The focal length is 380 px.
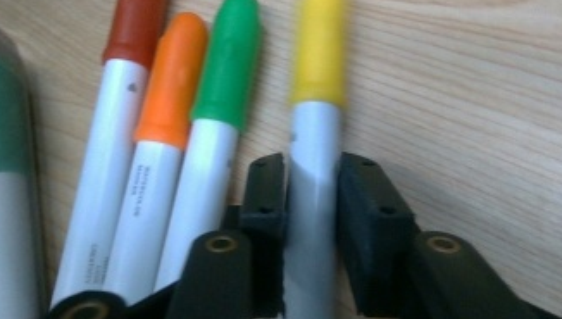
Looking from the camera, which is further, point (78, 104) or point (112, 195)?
point (78, 104)

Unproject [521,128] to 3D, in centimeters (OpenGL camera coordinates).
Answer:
(7.0, 0.9, -11.1)

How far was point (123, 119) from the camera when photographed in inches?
4.68

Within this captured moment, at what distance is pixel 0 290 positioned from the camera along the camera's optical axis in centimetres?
10.6

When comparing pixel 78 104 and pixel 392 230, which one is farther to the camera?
pixel 78 104

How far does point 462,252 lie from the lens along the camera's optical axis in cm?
6.8

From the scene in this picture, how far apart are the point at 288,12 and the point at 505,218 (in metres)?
0.096

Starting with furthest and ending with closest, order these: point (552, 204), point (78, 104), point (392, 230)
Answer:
point (78, 104)
point (552, 204)
point (392, 230)

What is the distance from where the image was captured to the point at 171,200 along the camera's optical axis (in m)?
0.111

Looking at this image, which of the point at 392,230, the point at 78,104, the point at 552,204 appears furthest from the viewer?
the point at 78,104

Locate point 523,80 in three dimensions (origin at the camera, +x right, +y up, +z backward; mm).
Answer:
(73, 24, -114)

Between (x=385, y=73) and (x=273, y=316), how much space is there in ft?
0.271

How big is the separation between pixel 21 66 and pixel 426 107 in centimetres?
14.6

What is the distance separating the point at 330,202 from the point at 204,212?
0.039 meters

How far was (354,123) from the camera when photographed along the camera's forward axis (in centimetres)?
11.9

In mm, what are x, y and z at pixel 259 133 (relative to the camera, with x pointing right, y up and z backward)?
(-7, 8, -124)

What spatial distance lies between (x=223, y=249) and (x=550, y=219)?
91 millimetres

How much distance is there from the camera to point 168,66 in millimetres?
118

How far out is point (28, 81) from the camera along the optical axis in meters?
0.143

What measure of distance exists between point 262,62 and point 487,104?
0.237 ft

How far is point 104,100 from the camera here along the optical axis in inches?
4.74

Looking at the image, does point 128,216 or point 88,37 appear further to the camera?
point 88,37

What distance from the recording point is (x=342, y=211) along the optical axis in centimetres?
8.7
